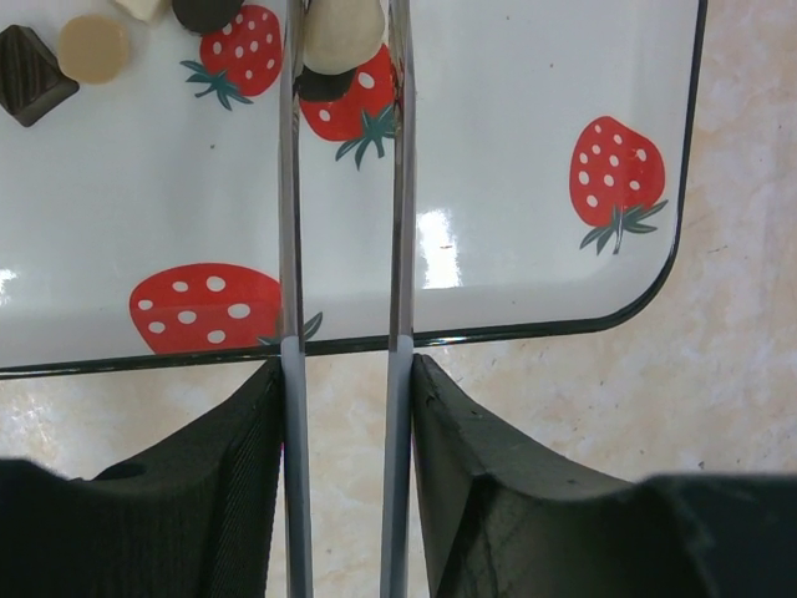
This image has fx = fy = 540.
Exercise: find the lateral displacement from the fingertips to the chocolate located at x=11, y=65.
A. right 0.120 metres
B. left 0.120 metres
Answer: B
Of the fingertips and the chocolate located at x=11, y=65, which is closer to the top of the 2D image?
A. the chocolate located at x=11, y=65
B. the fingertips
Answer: A
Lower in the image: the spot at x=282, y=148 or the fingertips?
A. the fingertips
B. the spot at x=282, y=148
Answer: A
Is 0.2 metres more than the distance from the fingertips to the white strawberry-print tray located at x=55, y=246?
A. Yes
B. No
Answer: A
